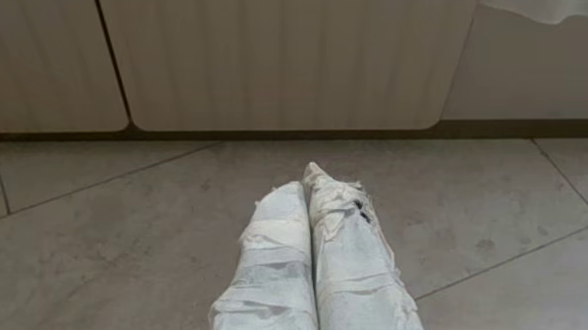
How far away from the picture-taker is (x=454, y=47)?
773 millimetres

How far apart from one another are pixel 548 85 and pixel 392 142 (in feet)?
0.707

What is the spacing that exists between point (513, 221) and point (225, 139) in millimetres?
415

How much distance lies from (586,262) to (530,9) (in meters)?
0.329

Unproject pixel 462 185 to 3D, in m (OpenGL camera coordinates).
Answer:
(0.231, -0.029, -0.894)

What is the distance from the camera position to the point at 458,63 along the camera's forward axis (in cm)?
79.9

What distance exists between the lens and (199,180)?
0.895 meters

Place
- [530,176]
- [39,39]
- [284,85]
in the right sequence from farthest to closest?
1. [530,176]
2. [284,85]
3. [39,39]

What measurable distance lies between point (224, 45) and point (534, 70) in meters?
0.388

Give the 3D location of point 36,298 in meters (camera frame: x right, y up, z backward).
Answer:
(-0.326, -0.167, -0.775)

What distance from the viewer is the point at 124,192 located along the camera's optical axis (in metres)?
0.878

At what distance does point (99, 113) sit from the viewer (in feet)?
2.810

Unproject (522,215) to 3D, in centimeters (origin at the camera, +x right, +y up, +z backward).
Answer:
(30.3, -6.9, -86.3)

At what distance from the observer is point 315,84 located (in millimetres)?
821

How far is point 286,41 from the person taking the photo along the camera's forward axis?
2.501 feet

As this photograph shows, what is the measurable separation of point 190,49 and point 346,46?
184 mm

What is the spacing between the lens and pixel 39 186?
0.883 m

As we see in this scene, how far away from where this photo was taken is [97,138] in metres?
0.938

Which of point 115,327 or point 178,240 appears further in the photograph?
point 178,240

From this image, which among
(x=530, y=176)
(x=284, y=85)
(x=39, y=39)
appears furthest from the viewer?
(x=530, y=176)

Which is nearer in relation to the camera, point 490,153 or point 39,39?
point 39,39

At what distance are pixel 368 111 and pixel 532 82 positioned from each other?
21.1 cm

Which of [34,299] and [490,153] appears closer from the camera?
[34,299]
